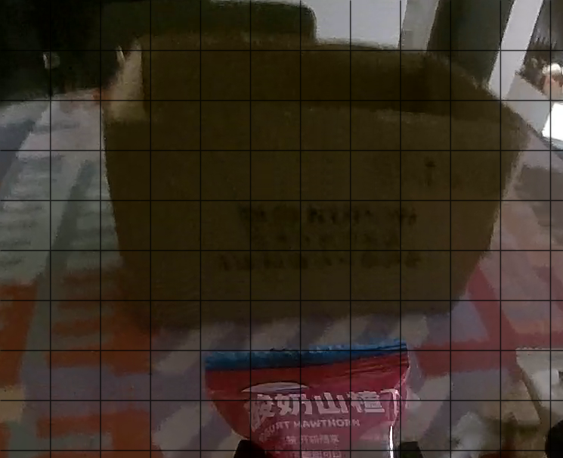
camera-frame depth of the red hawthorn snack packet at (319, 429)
About 3.9 in from the camera.

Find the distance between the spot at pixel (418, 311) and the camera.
The camera is 12.7 in from the spot at pixel (418, 311).

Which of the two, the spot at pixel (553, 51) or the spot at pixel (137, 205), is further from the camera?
Farther: the spot at pixel (553, 51)

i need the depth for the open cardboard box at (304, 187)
I'd estimate 9.5 in.

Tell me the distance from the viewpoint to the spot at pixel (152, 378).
The depth is 10.6 in.

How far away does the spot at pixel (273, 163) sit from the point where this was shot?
9.1 in, roughly.

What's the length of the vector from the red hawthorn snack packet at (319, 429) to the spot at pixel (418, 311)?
Best guess: 9.6 in.

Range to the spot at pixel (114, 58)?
27.2 in.

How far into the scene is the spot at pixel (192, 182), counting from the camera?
Looks like 9.1 in.

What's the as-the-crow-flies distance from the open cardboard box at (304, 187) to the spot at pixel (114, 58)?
It comes to 23.3 in.

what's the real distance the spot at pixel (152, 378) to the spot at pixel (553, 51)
The distance is about 110.2 in.

